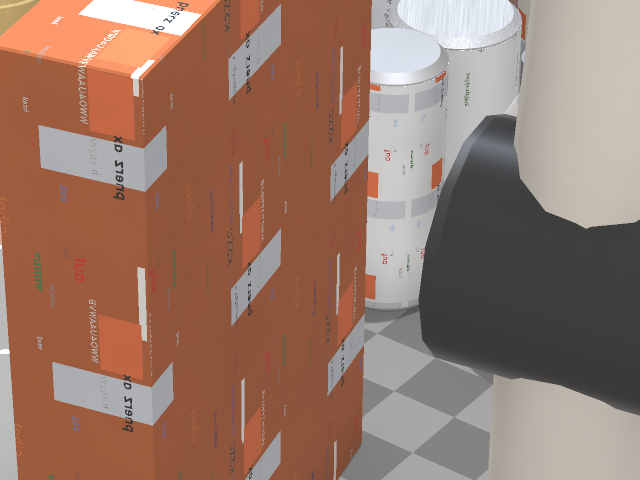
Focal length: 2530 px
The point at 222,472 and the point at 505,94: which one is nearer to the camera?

The point at 222,472

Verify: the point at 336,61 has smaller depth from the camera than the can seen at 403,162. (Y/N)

Y

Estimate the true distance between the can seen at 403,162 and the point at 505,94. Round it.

Approximately 9 cm

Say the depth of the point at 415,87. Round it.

Approximately 117 cm

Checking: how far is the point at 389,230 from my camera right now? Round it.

Approximately 121 cm

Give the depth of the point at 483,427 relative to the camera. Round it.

Approximately 117 cm

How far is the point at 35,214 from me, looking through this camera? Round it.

Approximately 88 cm

